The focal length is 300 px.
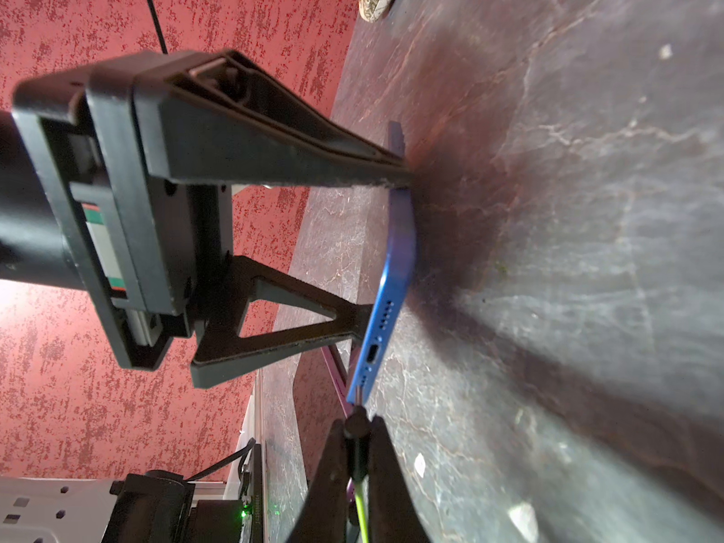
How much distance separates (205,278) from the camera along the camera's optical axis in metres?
0.14

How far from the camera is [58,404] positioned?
52.8cm

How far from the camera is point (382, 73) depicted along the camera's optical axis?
0.30m

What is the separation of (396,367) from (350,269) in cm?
11.4

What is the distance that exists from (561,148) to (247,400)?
691 millimetres

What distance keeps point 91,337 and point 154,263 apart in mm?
610

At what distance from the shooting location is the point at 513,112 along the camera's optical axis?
12.5 cm

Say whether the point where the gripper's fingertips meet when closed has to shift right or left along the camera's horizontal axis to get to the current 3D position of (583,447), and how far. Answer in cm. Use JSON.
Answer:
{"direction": "right", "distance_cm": 5.7}

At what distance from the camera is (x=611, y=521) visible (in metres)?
0.07

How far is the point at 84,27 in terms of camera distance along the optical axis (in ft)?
1.42

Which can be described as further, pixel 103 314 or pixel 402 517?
pixel 103 314

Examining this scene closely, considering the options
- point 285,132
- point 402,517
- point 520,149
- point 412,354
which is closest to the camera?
point 402,517

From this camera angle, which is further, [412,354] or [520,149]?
[412,354]

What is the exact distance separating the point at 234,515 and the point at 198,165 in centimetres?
38.9

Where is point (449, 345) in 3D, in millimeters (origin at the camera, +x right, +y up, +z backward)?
(36, -28, -129)

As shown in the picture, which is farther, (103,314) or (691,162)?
(103,314)

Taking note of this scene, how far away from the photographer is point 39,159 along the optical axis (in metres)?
0.07

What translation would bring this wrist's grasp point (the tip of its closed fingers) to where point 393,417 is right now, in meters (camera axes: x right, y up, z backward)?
(0.018, -0.019, -0.058)

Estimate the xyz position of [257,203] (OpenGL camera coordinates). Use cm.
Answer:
(-19.7, 12.0, -56.3)

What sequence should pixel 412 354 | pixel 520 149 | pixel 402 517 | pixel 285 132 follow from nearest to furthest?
pixel 402 517 < pixel 285 132 < pixel 520 149 < pixel 412 354

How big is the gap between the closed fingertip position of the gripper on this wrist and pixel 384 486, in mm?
27

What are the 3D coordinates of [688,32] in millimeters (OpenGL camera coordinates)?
(80, 55, -77)

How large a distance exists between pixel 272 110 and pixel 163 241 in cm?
6.1

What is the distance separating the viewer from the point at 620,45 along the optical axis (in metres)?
0.09

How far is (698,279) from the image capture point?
2.59 inches

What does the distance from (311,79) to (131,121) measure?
0.57m

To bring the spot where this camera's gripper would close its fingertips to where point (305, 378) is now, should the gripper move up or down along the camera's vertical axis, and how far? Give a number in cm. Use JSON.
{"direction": "down", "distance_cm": 4.0}
